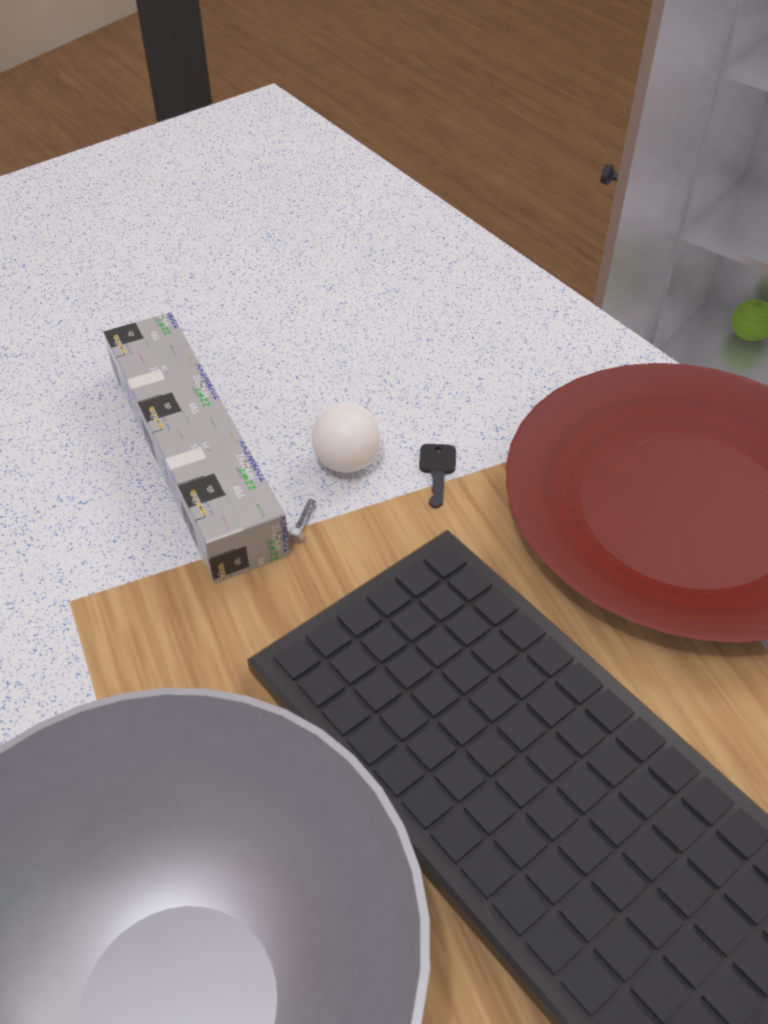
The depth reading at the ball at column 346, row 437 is 558 millimeters.
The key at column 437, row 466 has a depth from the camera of 586 millimeters.
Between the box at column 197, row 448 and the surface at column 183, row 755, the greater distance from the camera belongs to the box at column 197, row 448.
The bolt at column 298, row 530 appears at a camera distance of 548 millimeters.
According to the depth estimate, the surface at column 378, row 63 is 2808 millimeters from the camera.
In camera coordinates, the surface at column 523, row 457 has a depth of 570 millimeters.
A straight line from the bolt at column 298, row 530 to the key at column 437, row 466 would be 94 millimeters long.
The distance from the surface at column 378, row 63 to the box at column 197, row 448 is 2564 millimeters.
